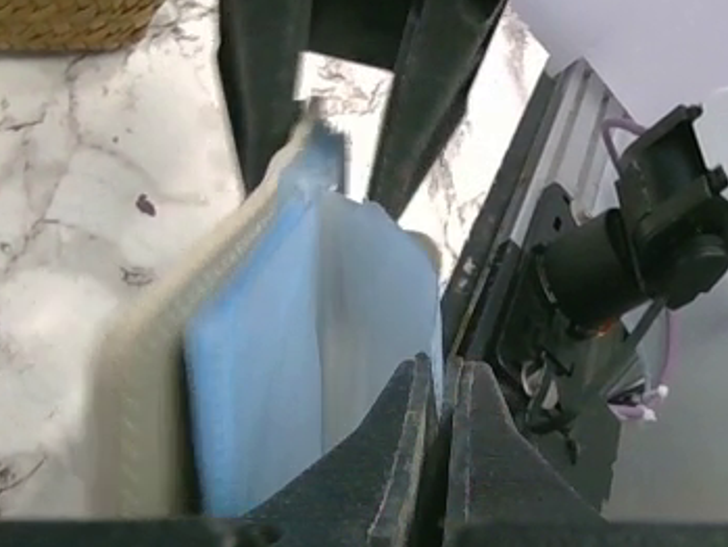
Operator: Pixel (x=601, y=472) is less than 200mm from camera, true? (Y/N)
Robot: N
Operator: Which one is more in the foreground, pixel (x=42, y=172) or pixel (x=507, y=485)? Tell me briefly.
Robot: Going with pixel (x=507, y=485).
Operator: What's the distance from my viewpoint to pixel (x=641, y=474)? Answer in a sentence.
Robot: It's roughly 498mm from the lens.
